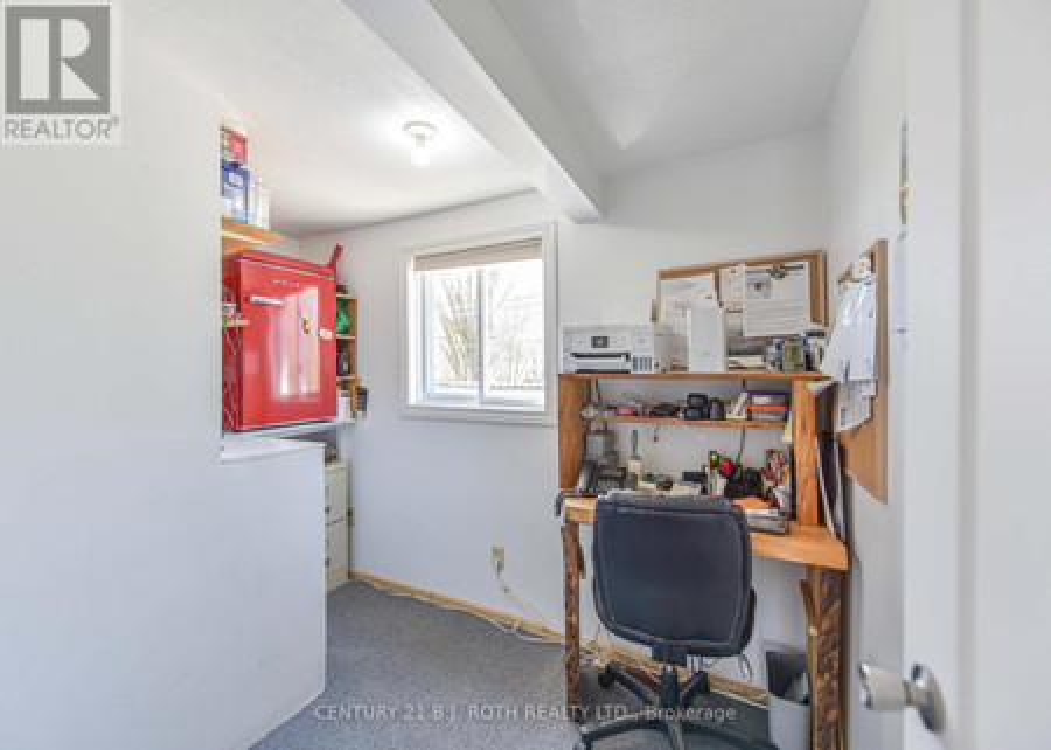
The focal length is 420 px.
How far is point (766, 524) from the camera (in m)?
1.55
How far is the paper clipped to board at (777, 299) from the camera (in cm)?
180.8
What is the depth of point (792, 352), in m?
1.62
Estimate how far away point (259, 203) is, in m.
1.70
